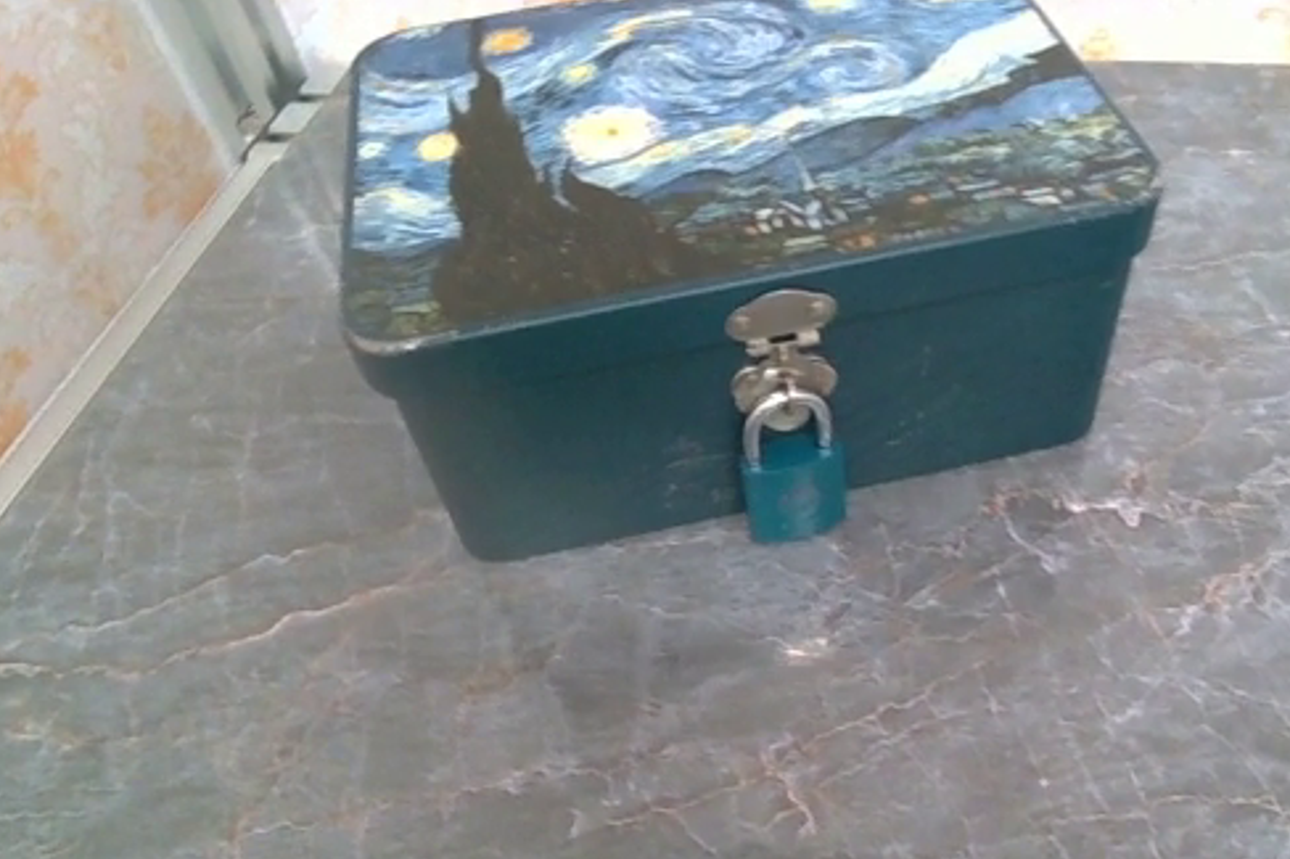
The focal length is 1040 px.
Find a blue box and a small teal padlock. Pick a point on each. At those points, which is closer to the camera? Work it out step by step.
Blue box: at (736, 231), depth ~ 21.6 cm
Small teal padlock: at (794, 479), depth ~ 24.2 cm
Compare the depths: 21.6 < 24.2
Answer: blue box
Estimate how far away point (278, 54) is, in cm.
44.2
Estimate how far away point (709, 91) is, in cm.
24.8
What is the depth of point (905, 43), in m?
0.255
